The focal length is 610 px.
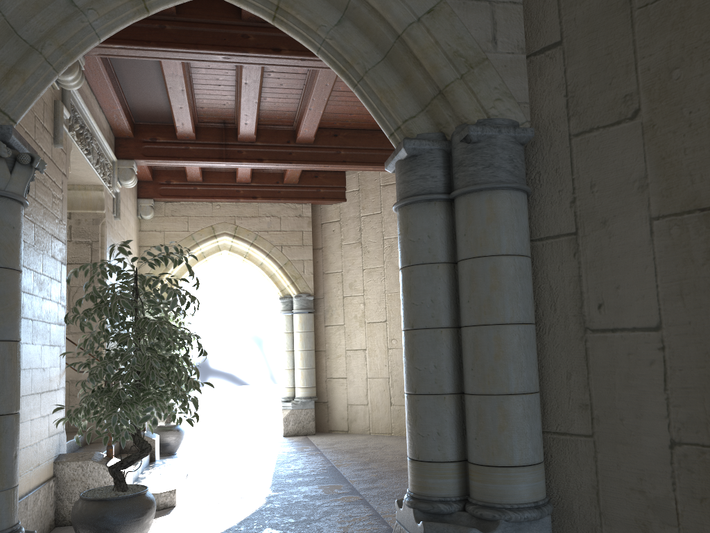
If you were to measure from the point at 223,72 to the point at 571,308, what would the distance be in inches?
156

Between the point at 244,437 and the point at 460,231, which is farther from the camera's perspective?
the point at 244,437

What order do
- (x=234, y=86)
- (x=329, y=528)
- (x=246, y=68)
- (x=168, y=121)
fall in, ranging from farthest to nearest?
(x=168, y=121) > (x=234, y=86) > (x=246, y=68) > (x=329, y=528)

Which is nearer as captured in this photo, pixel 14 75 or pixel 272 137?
pixel 14 75

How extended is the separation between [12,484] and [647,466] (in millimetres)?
1981

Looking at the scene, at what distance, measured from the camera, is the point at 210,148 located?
614cm

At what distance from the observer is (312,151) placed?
20.8 feet

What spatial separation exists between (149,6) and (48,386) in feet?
7.98

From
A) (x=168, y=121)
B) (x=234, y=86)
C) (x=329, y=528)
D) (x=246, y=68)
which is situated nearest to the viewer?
(x=329, y=528)

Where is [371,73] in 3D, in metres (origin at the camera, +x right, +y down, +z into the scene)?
(0.06, -0.81, 2.24)

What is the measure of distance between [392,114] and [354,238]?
5.54 metres

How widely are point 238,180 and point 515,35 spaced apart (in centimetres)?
571

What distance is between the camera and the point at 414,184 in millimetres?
2239

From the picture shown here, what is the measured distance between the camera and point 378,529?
3429mm

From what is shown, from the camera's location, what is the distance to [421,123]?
2.26m

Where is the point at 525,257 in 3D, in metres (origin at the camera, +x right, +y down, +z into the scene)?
(0.59, -0.13, 2.10)

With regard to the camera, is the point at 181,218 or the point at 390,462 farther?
the point at 181,218

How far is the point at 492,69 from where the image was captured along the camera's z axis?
2.16 meters

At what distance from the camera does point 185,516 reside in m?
3.86

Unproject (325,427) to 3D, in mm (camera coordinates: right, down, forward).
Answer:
(-377, 1689, 7867)

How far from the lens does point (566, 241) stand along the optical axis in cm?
212

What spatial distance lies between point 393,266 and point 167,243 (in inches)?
110

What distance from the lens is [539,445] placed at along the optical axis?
205 cm
